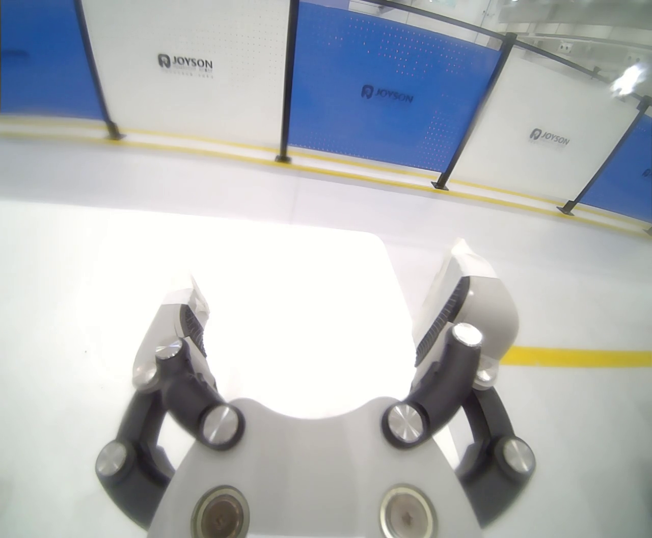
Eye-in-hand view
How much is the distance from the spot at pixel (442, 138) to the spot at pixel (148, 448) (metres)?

2.416

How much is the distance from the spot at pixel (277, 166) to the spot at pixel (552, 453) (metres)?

2.305

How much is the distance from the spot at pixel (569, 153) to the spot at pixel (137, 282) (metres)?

3.104

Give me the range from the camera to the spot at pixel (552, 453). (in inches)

34.9

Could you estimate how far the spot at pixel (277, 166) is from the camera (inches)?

78.9

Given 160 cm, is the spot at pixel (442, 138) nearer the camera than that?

No

